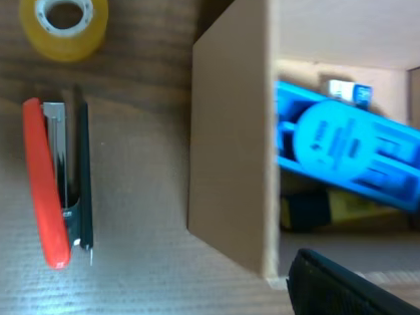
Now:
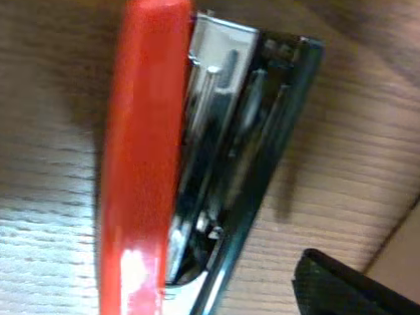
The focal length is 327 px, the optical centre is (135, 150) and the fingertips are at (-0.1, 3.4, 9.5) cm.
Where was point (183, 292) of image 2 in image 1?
[72, 209]
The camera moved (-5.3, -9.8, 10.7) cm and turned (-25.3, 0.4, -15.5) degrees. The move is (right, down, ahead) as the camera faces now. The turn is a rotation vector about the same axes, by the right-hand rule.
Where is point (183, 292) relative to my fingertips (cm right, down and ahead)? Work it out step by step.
Same point in image 1: (72, 209)
Lens distortion: small
With the camera's turn undone = (72, 209) rotated by (25.3, -0.4, 15.5) degrees = (74, 43)
Disparity in y = 43 - 292 = -249 px
Pixels from centre = 43 - 150 = -107 px
Depth = (focal length * move down - pixels from centre * move ahead) / disparity = (327 * (-9.8) - (-107) * 10.7) / (-249) = (-3204.6 - (-1144.9)) / (-249) = -2059.7 / (-249) = 8.3 cm
Right of the camera = (x - centre x) * depth / focal length = (183 - 135) * 8.3 / 327 = 1.2 cm
Down from the camera = (y - centre y) * depth / focal length = (292 - 150) * 8.3 / 327 = 3.6 cm
Offset = (right, down, depth) - fingertips = (1.2, 3.6, 8.3) - (-0.1, 3.4, 9.5) = (1.3, 0.2, -1.2) cm
Between the fingers? yes
